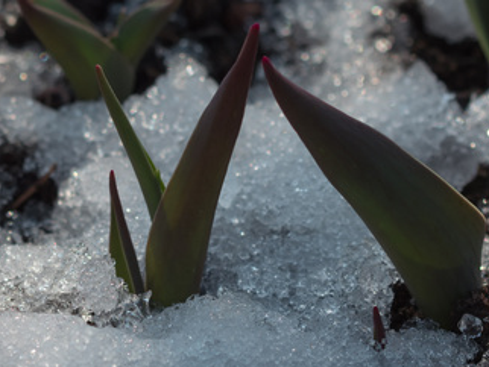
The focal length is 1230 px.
Measured from the camera, the tulip sprout at pixel column 181, row 191 is 331 millimetres away.
From one end to the other, the tulip sprout at pixel column 181, row 191 is roughly 80 millimetres.
